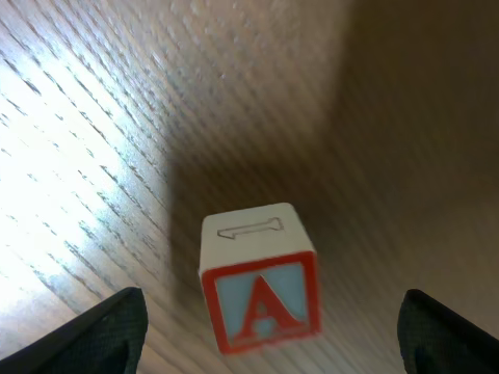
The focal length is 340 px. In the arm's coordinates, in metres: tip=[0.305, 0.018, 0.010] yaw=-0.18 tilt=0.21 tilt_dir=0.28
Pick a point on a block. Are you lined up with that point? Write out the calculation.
Block: at (259, 279)
Going straight down, the gripper lands at: (266, 307)
Offset right in the image ≈ -0.003 m
Offset up in the image ≈ 0.013 m
Image right, in the arm's axes = (cos(yaw), sin(yaw)) = (cos(-0.18), sin(-0.18)) = (0.984, -0.179)
Image up, in the arm's axes = (-sin(yaw), cos(yaw)) = (0.179, 0.984)
Move = offset right * image right + offset up * image up = -0.003 * (0.984, -0.179) + 0.013 * (0.179, 0.984) = (-0.001, 0.013) m
Goal = tip + move = (0.305, 0.018) + (-0.001, 0.013) = (0.304, 0.031) m
Length of the move = sqrt((-0.001)^2 + 0.013^2) = 0.013 m
Lined up (within 0.02 m)? 0.013 < 0.02, so yes
